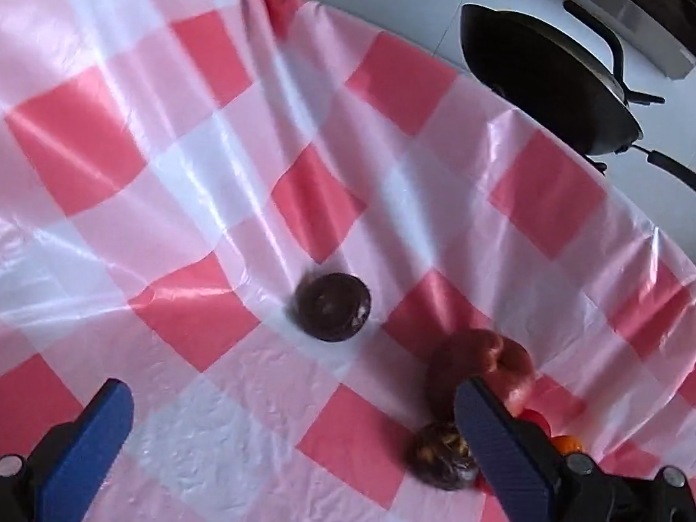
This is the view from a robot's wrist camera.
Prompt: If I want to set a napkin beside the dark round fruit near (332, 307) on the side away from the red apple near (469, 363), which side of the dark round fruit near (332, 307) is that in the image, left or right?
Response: Left

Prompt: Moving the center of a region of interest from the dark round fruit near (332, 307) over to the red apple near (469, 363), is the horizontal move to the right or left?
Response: Right

